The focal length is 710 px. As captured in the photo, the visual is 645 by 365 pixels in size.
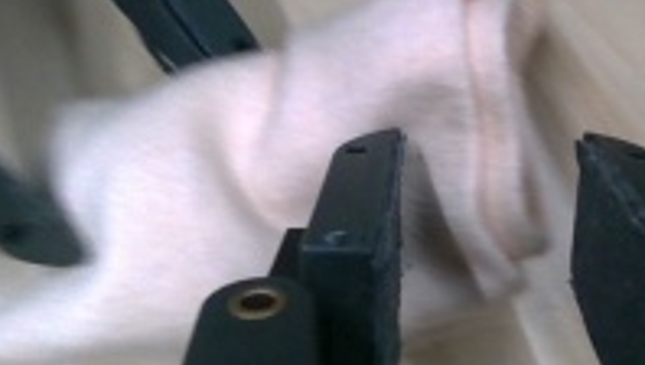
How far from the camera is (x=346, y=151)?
0.282 feet

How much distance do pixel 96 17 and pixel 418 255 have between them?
0.313ft

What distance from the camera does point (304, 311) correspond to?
0.066 m

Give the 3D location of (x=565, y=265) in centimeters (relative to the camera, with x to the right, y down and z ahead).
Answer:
(4.5, 1.5, 12.8)

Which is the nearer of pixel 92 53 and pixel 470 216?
pixel 470 216

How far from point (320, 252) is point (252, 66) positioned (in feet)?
0.124

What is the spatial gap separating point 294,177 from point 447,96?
0.022m

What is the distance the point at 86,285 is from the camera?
97mm

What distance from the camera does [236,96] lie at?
9.5 cm

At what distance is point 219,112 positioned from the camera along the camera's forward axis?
0.094 meters

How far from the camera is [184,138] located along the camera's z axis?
3.69 inches

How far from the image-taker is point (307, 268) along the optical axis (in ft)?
0.224

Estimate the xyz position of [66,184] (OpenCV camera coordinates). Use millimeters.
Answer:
(-35, 0, 104)

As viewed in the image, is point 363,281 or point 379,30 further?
point 379,30

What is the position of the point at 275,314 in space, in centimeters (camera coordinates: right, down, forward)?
(-0.4, 1.2, 6.6)

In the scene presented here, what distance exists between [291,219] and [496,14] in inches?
1.47

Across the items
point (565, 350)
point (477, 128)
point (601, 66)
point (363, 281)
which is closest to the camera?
point (363, 281)

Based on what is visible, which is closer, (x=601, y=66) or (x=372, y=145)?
(x=372, y=145)

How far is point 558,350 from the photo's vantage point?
123mm

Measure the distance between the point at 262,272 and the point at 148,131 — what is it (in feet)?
0.079

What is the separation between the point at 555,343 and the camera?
0.404 ft

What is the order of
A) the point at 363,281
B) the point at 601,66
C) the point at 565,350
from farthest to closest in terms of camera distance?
the point at 601,66
the point at 565,350
the point at 363,281
